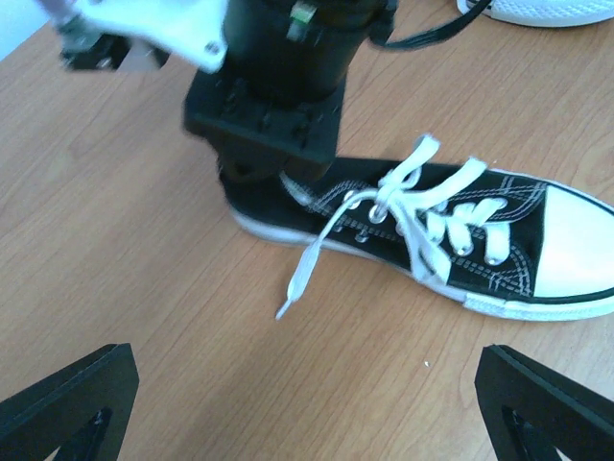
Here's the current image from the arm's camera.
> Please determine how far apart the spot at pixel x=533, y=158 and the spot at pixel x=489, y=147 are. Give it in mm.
30
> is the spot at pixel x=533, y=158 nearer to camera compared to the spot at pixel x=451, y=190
No
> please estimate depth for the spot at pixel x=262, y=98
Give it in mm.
161
